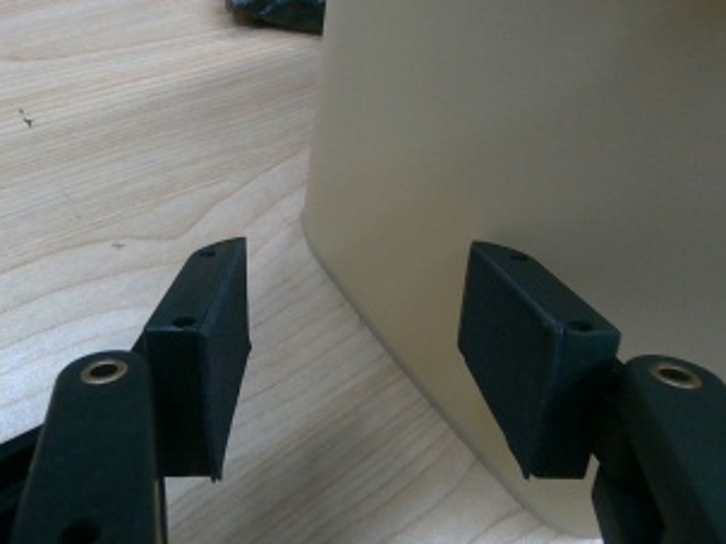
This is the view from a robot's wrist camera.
For this image, determine the depth of the spot at [401, 56]. Measure in centimeters. Return JSON.
Answer:
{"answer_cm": 10.0}
For this image, determine the depth of the bin wall located at [578, 133]. Measure in centimeters. Return JSON.
Answer:
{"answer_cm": 8.4}
For this image, determine the depth of the spot at [154, 161]. Measure in centimeters. Return JSON.
Answer:
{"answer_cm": 18.2}
For this image, determine the depth of the spot at [27, 171]. Measure in centimeters. Return JSON.
Answer:
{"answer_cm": 16.9}
